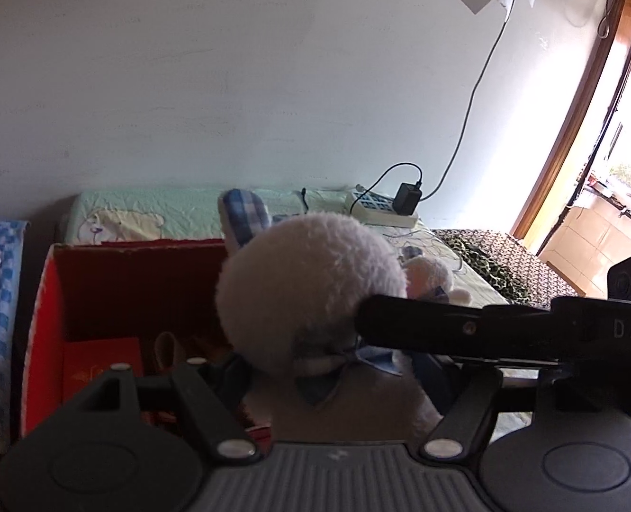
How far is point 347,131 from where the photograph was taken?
784 millimetres

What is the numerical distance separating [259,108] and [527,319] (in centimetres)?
66.7

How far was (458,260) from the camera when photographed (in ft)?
2.422

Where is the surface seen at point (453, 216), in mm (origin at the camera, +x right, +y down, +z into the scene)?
(490, -145, 1190)

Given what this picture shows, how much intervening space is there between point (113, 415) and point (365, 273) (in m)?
0.090

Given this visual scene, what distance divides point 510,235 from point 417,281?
1.382 m

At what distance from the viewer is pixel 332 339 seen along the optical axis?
4.54 inches

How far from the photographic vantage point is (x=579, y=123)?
1.167 meters

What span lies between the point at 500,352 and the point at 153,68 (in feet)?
2.113

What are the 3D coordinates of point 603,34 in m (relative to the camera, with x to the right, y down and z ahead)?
(1.228, -0.991, 0.908)

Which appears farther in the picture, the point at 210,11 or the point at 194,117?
the point at 194,117

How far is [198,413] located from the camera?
0.072m

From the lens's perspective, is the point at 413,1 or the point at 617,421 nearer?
the point at 617,421

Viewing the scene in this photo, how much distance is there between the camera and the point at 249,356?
11.8cm

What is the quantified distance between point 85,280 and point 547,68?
1.440 metres

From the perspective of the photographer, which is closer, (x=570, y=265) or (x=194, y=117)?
(x=194, y=117)

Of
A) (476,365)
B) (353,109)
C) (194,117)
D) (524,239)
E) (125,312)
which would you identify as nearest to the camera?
(476,365)

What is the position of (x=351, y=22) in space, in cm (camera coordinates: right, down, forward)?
(6.6, -48.2, 61.1)

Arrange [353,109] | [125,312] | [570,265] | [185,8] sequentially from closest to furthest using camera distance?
[125,312] → [185,8] → [353,109] → [570,265]

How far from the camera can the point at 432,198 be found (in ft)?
3.527

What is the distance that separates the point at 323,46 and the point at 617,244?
2.619m

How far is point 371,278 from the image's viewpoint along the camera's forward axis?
4.77 inches

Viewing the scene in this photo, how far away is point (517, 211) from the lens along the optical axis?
141.7cm
